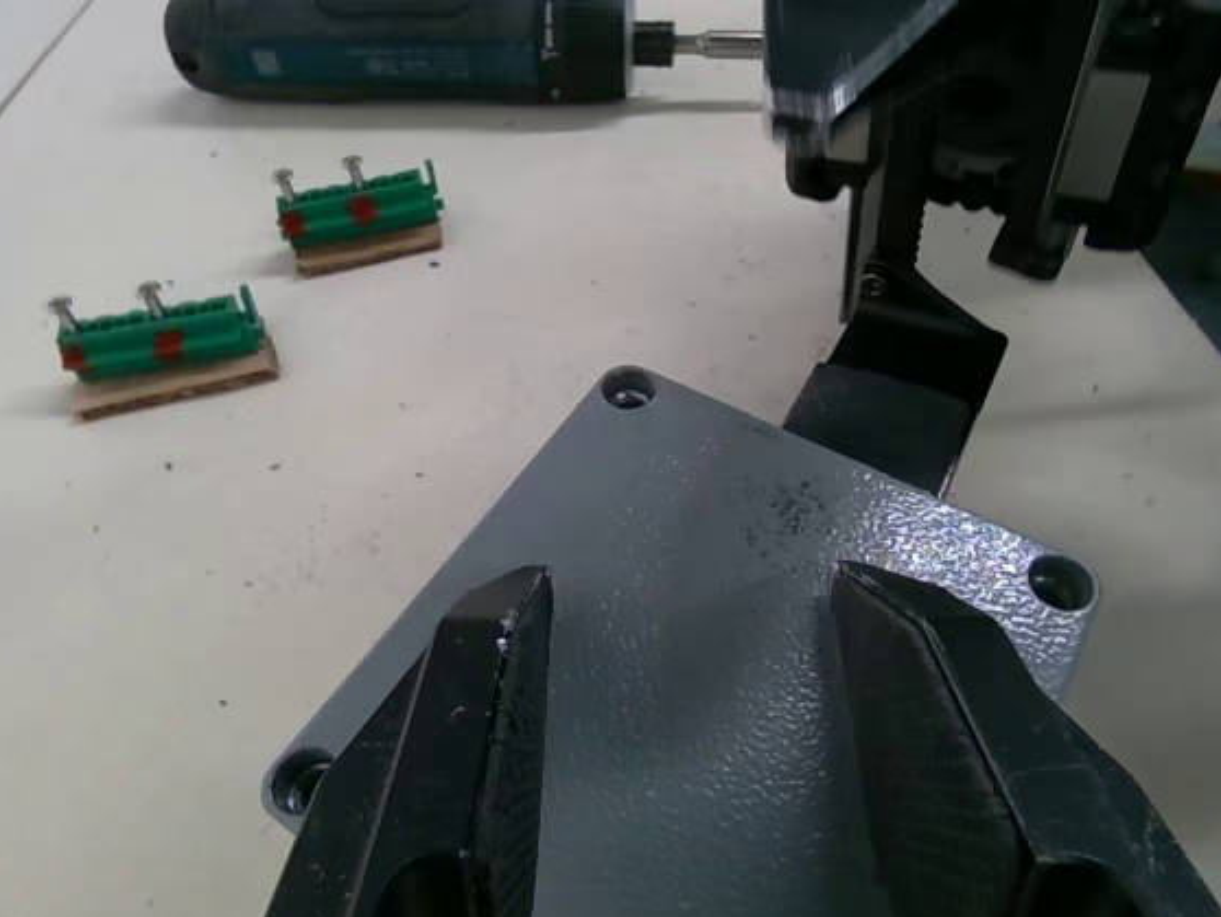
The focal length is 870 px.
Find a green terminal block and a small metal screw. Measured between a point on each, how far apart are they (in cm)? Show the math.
Green terminal block: pixel (163, 338), depth ≈ 21.6 cm
Small metal screw: pixel (62, 305), depth ≈ 20.6 cm
Offset across the image ≈ 2.1 cm
Depth offset = 21.6 − 20.6 = 1.0 cm
Total distance = √(offset across the image² + depth offset²) = √(2.1² + 1.0²) = 2.3 cm
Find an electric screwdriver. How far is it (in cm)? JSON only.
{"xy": [250, 49], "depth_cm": 30.4}
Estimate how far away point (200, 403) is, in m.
0.22
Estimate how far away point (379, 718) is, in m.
0.07
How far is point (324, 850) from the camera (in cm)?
6.0
